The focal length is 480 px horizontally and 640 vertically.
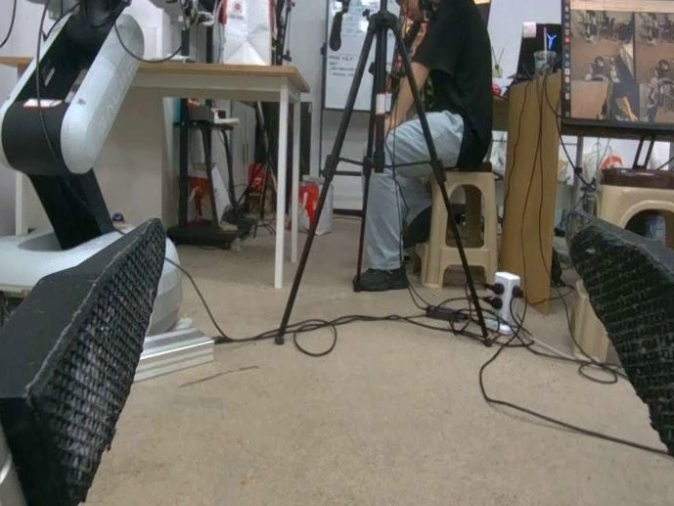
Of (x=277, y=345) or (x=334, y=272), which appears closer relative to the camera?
(x=277, y=345)

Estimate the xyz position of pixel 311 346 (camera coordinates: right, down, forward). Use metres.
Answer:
(-0.078, 0.214, 1.473)

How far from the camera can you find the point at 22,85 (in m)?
1.23

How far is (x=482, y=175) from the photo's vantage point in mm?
2198

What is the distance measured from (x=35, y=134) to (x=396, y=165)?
4.400 feet

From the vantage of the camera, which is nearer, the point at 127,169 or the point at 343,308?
the point at 343,308

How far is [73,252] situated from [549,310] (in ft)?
5.53

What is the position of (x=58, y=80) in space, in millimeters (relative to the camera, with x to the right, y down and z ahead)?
(-801, -371, 1318)

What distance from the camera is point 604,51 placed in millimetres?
1514

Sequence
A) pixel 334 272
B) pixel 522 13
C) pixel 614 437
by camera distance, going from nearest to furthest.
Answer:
pixel 614 437 → pixel 334 272 → pixel 522 13

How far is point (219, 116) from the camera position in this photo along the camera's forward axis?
3.04m

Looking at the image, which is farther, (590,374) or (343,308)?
(343,308)

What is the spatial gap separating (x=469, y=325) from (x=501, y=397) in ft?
1.68

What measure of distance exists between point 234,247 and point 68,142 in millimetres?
1401

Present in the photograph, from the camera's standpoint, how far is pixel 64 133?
116.1 cm

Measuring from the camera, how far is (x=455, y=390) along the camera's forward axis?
1.27 metres

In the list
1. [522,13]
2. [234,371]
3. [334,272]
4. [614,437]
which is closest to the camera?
[614,437]

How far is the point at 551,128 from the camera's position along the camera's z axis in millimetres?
1861

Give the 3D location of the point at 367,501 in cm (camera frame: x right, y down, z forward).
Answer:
(5.3, 32.7, 85.6)

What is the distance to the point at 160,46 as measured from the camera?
2.22m

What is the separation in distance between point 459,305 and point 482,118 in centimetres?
63.4

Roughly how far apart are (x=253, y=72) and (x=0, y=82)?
1.49 metres

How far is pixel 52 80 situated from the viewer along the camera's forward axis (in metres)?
1.30
